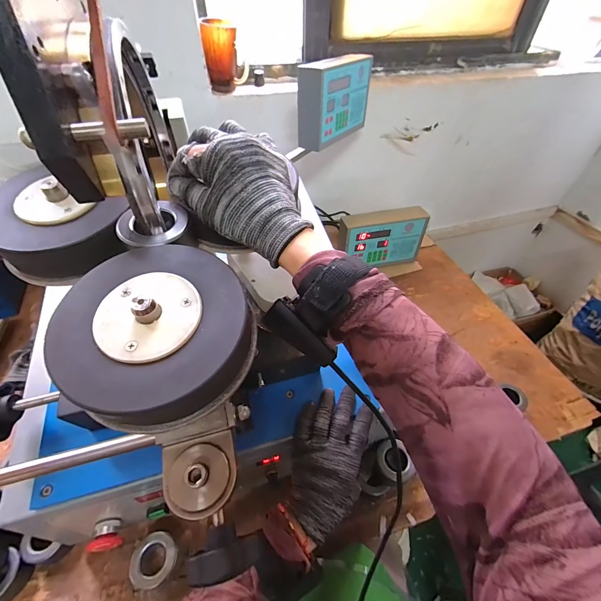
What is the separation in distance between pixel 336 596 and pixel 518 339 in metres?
0.63

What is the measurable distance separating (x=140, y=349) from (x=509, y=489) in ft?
0.75

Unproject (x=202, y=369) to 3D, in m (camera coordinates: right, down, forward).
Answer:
(-0.063, 0.044, 0.191)

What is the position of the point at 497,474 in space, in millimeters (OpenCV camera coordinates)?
(106, 94, 162)

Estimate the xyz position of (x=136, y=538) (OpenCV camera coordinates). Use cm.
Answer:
(-24.8, 36.0, 45.1)

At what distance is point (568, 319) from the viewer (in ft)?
3.83

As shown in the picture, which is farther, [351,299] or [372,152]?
[372,152]

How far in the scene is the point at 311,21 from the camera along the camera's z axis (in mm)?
712

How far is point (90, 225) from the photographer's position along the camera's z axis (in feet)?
0.85

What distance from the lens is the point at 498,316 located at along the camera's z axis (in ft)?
2.40

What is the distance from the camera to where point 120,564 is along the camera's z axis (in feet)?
1.42

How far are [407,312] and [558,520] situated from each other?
0.13 m

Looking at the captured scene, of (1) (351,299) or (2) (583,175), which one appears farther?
(2) (583,175)

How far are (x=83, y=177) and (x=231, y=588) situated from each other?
0.41 m

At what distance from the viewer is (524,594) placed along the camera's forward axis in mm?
143

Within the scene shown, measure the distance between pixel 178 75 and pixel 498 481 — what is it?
870mm

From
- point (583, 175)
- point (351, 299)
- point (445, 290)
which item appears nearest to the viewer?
point (351, 299)

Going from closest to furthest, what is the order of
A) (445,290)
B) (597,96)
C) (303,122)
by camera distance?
(303,122) < (445,290) < (597,96)

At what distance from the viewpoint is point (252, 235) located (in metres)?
0.24

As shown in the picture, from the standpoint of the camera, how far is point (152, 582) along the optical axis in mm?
399

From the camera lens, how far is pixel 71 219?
0.27 m

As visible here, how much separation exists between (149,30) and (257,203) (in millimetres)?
662

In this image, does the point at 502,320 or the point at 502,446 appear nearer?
the point at 502,446
